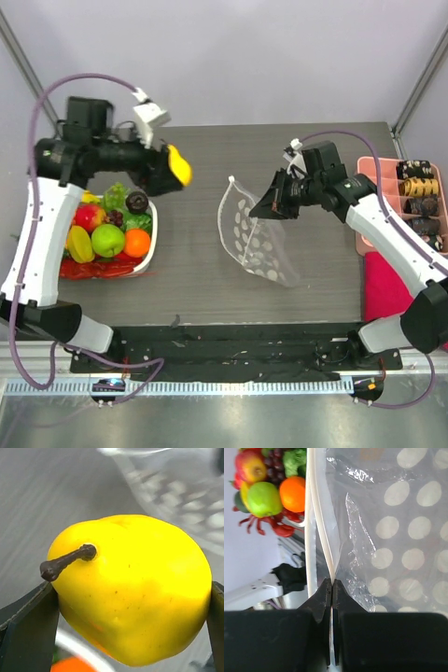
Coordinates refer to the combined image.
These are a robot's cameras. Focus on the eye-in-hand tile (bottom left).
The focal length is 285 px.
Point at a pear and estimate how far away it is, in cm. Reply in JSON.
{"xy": [134, 584], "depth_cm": 10.7}
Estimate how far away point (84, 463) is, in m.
0.52
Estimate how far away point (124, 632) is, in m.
0.11
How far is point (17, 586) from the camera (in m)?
0.47
